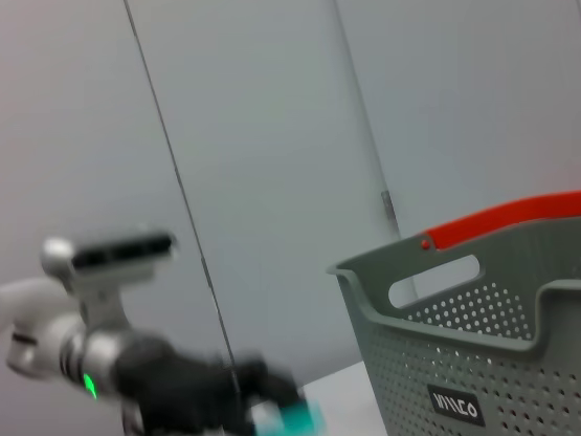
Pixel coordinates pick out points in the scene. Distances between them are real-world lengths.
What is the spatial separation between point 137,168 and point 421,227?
1.436ft

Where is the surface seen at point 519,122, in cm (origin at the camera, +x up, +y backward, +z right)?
(11.2, -74.1, 26.7)

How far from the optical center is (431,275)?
39.31 inches

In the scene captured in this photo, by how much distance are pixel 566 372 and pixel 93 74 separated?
0.79 m

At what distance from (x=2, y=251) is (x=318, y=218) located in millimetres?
463

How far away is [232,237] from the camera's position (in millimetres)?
976

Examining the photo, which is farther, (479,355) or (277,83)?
(277,83)

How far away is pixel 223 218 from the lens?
97.3 centimetres

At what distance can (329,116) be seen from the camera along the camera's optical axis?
1008 millimetres

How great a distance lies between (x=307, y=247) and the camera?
1.00m

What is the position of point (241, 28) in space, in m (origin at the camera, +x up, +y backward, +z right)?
(0.291, -0.976, -0.076)

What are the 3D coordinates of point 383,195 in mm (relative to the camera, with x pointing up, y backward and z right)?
(36, -1021, 150)

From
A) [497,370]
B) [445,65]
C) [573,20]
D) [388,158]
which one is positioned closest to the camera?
[497,370]

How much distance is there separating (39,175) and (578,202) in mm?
701

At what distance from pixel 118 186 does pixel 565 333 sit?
737 mm

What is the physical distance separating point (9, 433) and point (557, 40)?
858 millimetres

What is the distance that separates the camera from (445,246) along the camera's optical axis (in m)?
0.65

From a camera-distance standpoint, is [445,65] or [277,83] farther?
[277,83]

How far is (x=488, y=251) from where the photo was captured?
0.66 meters

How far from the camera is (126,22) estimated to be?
36.92 inches

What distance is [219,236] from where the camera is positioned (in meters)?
0.97

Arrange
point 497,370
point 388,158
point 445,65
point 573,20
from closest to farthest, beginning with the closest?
point 497,370 < point 573,20 < point 445,65 < point 388,158
